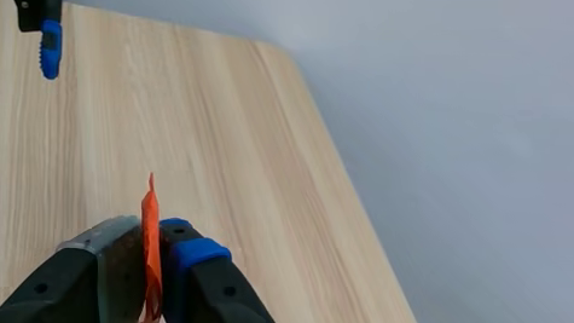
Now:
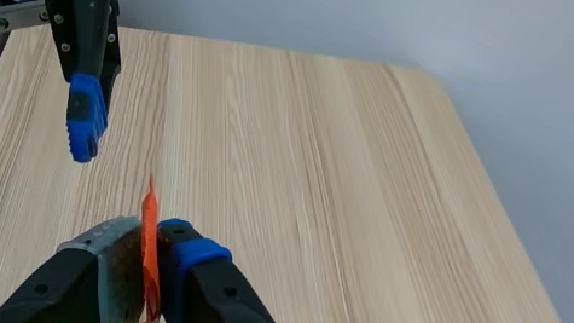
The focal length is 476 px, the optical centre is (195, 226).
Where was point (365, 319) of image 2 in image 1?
[244, 228]
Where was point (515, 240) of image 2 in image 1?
[344, 173]
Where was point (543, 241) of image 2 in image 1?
[367, 182]
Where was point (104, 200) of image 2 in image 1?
[34, 143]
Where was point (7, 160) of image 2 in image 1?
out of view
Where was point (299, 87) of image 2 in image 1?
[184, 56]
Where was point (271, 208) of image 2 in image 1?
[170, 150]
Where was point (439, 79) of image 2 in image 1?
[291, 54]
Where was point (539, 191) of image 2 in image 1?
[363, 144]
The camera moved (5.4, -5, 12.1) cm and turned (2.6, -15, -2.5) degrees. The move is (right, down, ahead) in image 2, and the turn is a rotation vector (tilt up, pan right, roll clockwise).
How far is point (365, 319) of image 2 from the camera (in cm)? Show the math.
In image 1: (244, 228)
Lens distortion: small
Without the rotation = (244, 228) rotated by (-2.6, 15, 2.5) degrees = (376, 256)
Disparity in y = 256 - 319 = -63 px
Pixels from centre = 256 - 226 = 30 px
Depth = (focal length · move down - pixels from centre · move ahead) / disparity = (476 · (-5) - 30 · 12.1) / (-63) = (-2380 - 363) / (-63) = -2743 / (-63) = 43.5 cm
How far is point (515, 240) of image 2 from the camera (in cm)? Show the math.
In image 1: (344, 173)
Lens distortion: small
Without the rotation = (344, 173) rotated by (-2.6, 15, 2.5) degrees = (498, 200)
Disparity in y = 200 - 240 = -40 px
Pixels from centre = 200 - 226 = -26 px
Depth = (focal length · move down - pixels from centre · move ahead) / disparity = (476 · (-5) - (-26) · 12.1) / (-40) = (-2380 - (-314.6)) / (-40) = -2065.4 / (-40) = 51.6 cm
